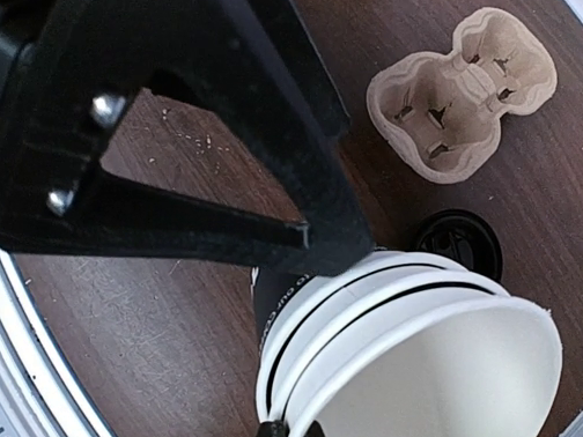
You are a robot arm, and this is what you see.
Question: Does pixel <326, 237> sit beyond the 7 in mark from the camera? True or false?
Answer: False

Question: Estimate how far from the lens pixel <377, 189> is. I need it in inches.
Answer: About 12.4 in

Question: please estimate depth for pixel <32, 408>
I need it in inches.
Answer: About 10.2 in

